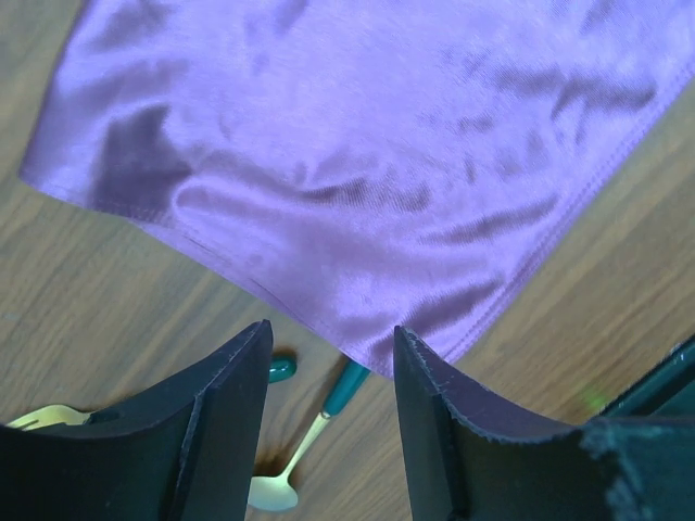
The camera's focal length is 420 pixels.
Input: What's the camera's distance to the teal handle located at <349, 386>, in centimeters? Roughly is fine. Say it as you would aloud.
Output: twenty-four centimetres
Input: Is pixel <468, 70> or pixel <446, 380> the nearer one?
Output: pixel <446, 380>
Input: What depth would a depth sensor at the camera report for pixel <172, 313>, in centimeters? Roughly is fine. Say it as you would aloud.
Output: twenty-three centimetres
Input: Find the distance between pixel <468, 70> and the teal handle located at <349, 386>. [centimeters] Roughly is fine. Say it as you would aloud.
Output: seventeen centimetres
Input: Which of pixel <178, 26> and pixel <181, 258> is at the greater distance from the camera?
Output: pixel <181, 258>
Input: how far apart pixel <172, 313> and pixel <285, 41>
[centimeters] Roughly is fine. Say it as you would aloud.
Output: fifteen centimetres
